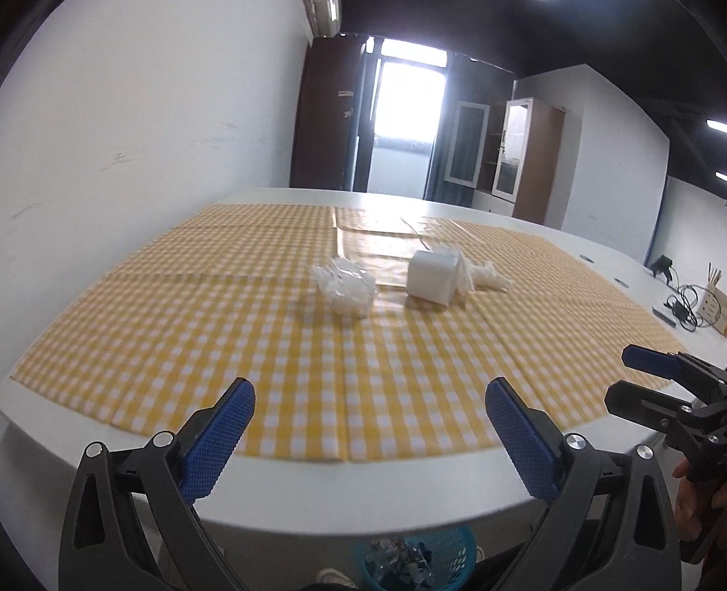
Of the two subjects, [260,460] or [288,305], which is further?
[288,305]

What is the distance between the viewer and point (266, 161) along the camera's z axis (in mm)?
1494

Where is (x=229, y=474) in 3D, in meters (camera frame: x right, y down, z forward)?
(-0.087, 0.113, 0.143)

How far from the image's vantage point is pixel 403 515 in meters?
0.135

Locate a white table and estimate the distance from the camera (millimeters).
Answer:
(412, 502), 143 millimeters

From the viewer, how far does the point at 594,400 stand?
0.738ft

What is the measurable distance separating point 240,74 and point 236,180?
47.8cm

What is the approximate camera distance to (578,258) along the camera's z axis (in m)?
0.801

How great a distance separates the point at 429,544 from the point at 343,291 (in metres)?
0.758

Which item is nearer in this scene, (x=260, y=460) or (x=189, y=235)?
(x=260, y=460)

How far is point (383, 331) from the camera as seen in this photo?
308 mm

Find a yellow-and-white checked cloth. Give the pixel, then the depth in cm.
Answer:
(282,348), 26.2 cm

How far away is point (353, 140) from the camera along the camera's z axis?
3.075 m

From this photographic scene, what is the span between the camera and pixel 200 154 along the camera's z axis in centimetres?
72.5

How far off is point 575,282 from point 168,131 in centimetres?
108.5

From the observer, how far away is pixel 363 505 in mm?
140

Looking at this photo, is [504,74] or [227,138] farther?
[504,74]

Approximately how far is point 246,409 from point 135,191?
635 mm

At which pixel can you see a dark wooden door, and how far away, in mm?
[318, 115], 2072 mm

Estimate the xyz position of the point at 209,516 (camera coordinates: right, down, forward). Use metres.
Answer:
(-0.092, 0.129, 0.113)
